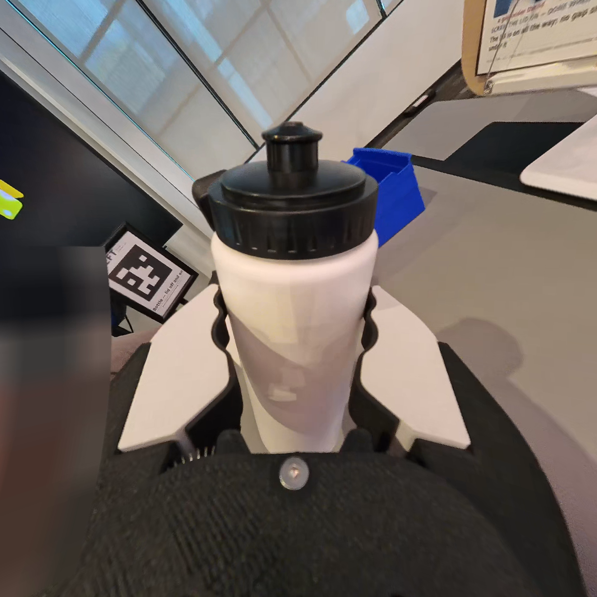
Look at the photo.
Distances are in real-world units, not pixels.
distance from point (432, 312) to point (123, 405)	33.2cm
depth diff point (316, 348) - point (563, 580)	6.7cm
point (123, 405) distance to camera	6.7cm
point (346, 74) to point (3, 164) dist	262.0cm
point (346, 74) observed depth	234.3cm
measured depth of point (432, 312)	31.8cm
